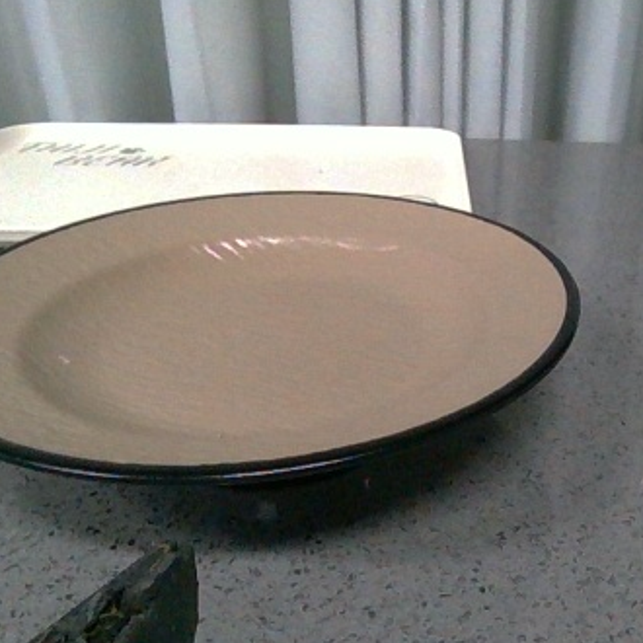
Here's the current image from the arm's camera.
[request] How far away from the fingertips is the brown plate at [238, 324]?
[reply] 24.0 cm in a straight line.
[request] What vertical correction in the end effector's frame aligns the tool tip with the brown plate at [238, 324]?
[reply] Move 6.6 cm down.
